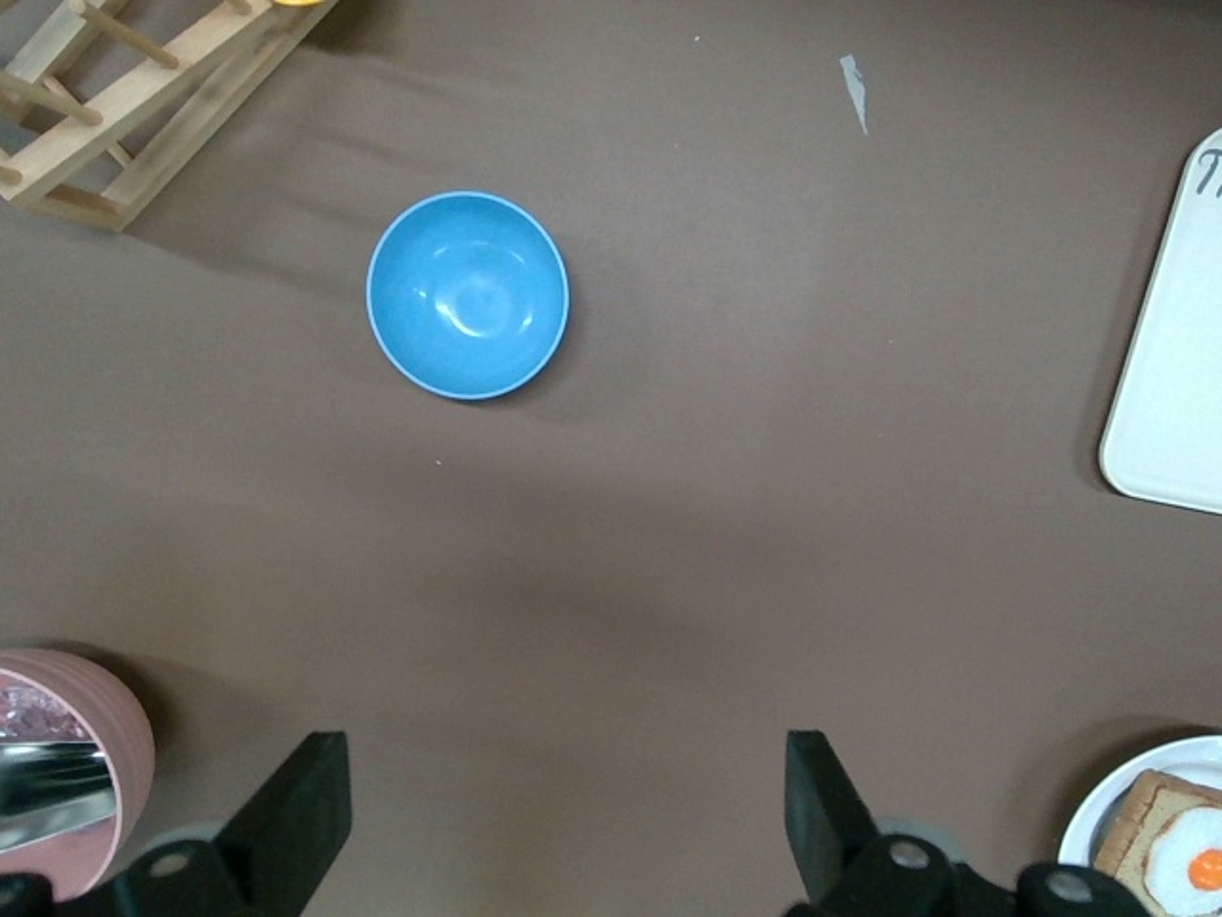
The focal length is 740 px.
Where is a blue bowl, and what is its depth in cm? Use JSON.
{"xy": [468, 281], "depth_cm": 52.0}
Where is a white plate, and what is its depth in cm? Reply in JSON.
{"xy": [1194, 759], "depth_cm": 55.7}
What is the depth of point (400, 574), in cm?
57.1
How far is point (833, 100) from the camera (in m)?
0.511
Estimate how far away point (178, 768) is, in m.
0.601
